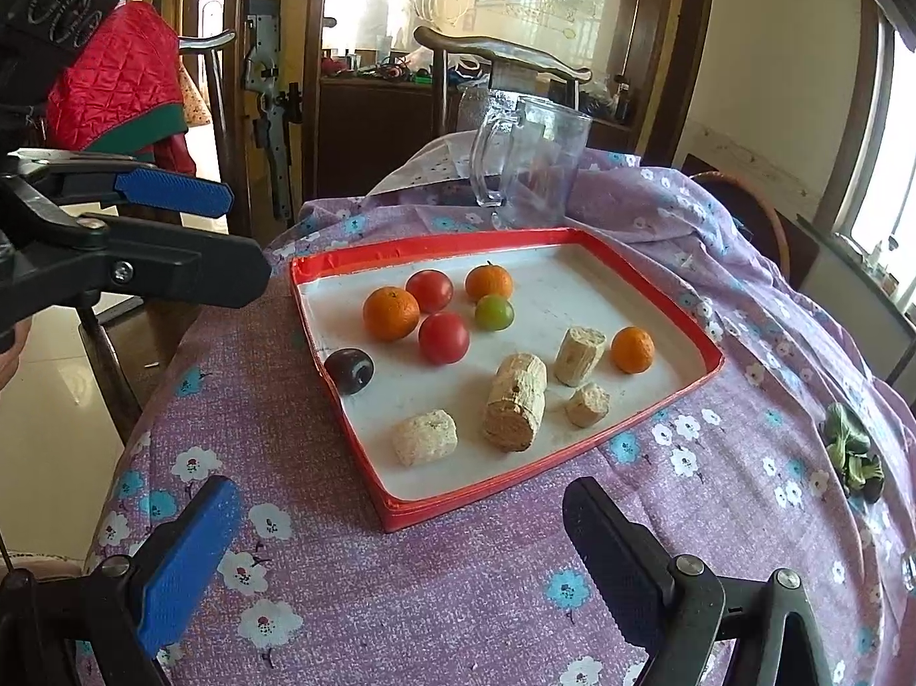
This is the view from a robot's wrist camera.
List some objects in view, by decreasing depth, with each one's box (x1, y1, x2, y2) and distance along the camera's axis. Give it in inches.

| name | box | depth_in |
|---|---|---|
| dark wooden chair | [414, 26, 592, 138] | 26.6 |
| dark wooden chair | [78, 30, 235, 442] | 25.6 |
| red and white tray | [290, 228, 724, 531] | 14.0 |
| clear glass pitcher | [470, 96, 591, 227] | 13.3 |
| orange tangerine | [465, 262, 513, 303] | 11.6 |
| red tomato | [405, 270, 454, 313] | 11.2 |
| green cherry tomato | [475, 294, 515, 331] | 11.0 |
| orange tangerine | [611, 326, 655, 374] | 10.3 |
| orange tangerine | [363, 286, 420, 341] | 10.0 |
| red tomato | [418, 312, 470, 365] | 9.7 |
| beige cork piece | [553, 327, 606, 387] | 9.4 |
| beige cork piece | [566, 383, 610, 428] | 9.0 |
| dark round fruit | [324, 348, 374, 395] | 8.9 |
| beige cork piece | [483, 353, 547, 452] | 7.9 |
| beige cork piece | [392, 409, 457, 467] | 7.8 |

